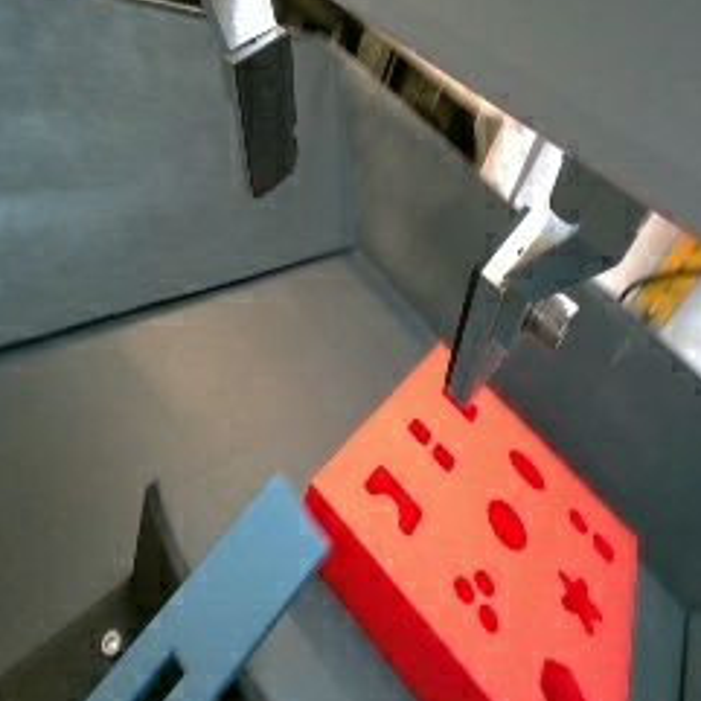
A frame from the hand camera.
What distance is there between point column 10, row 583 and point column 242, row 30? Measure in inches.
10.1 inches
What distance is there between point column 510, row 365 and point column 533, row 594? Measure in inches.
9.7 inches
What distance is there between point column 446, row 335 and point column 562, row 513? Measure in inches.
8.9 inches
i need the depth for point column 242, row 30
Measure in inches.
5.3 inches
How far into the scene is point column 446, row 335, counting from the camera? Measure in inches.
22.8 inches
